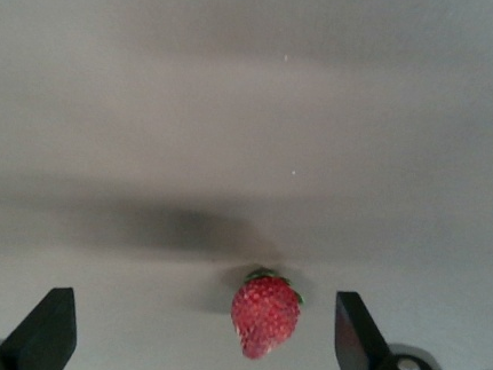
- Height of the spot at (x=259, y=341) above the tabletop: 31 mm
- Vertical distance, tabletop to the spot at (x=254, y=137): 0 mm
